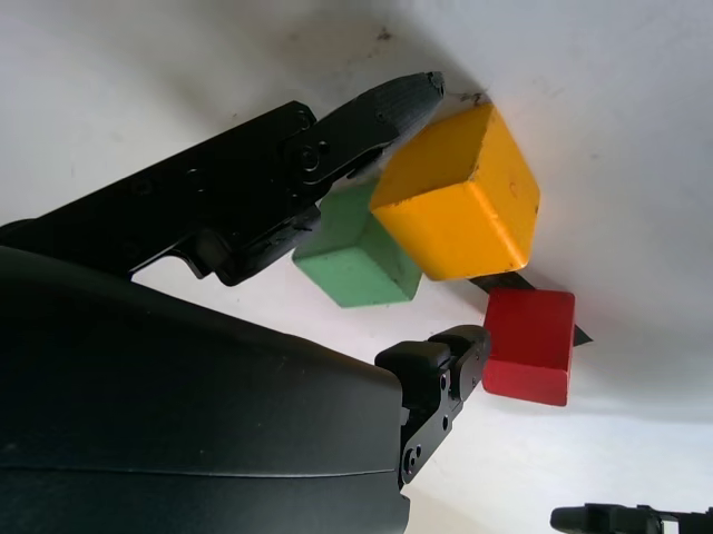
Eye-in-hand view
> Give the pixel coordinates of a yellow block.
(x=462, y=200)
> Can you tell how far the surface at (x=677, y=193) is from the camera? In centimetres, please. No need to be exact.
Looks like 18 cm.
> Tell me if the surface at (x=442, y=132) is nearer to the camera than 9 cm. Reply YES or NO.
NO
